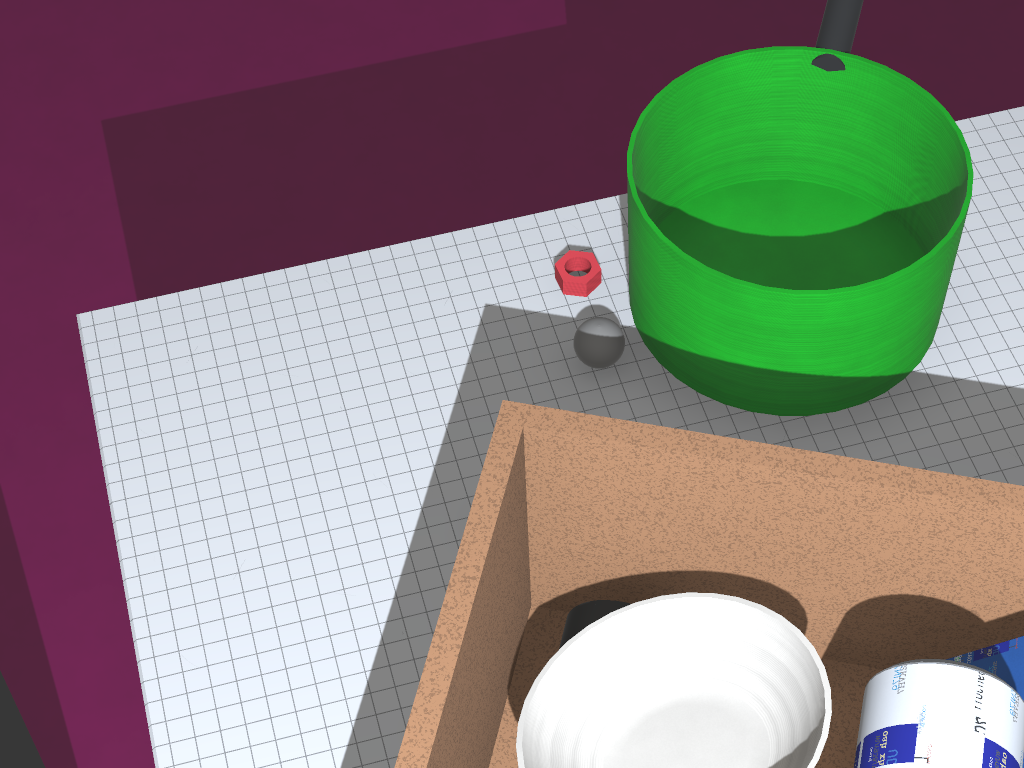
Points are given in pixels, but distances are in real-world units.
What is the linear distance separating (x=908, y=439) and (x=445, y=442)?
0.898 feet

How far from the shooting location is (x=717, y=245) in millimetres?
1268

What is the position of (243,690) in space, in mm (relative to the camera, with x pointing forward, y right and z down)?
(1085, -146, 167)

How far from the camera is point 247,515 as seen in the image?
3.792ft

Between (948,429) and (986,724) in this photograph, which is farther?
(948,429)

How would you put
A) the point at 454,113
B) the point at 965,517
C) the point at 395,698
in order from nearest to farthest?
the point at 965,517, the point at 395,698, the point at 454,113

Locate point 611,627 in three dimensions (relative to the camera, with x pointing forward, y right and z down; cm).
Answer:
(100.4, 5.0, 12.3)

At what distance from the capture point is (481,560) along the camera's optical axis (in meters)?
0.930

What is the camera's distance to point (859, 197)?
1289 millimetres

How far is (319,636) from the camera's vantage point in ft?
3.623

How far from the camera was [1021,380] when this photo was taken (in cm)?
119.9

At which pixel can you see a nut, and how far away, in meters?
(578, 264), 1.259 meters

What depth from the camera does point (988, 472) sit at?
1.158m

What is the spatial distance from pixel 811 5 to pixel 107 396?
1779mm

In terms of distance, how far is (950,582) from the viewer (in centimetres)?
99.8

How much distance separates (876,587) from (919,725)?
14.6 centimetres

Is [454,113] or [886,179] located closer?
[886,179]

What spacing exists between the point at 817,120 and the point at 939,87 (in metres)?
1.478
